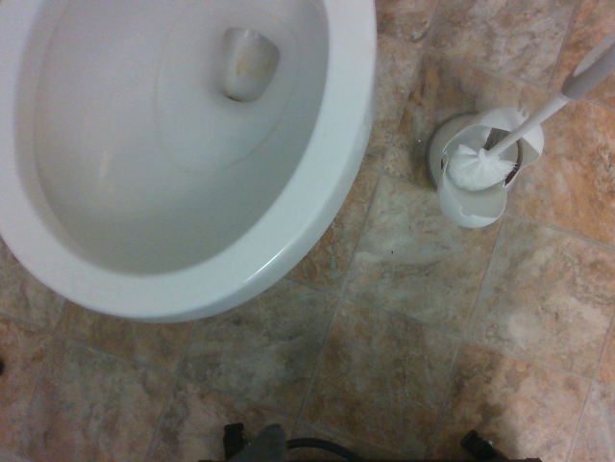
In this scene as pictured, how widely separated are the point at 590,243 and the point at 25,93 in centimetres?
76.5

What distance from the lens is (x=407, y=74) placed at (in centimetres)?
88.7

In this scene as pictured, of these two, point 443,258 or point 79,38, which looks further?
point 443,258

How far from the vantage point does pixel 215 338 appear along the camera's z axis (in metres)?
0.876

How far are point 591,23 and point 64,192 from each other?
0.780 meters

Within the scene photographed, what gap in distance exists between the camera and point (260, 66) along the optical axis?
0.823 meters

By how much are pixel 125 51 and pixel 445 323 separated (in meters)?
0.572

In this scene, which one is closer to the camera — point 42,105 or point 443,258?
point 42,105

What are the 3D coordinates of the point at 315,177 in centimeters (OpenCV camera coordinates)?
(0.7, -4.1, 52.2)

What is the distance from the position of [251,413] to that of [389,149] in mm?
445

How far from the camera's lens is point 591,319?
862 mm

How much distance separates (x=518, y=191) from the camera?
0.873 metres

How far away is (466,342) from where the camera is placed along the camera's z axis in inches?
33.98

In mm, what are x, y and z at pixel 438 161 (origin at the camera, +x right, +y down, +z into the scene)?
(189, -90, 847)

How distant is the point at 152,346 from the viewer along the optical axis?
0.879 metres

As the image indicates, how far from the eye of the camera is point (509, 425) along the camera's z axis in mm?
858

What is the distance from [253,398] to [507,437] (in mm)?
376

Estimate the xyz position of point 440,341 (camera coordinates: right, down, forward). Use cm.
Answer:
(19.5, 17.3, 86.4)

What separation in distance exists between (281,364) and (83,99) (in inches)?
18.13

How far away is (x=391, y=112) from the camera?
884 millimetres

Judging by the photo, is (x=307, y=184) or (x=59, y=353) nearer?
(x=307, y=184)
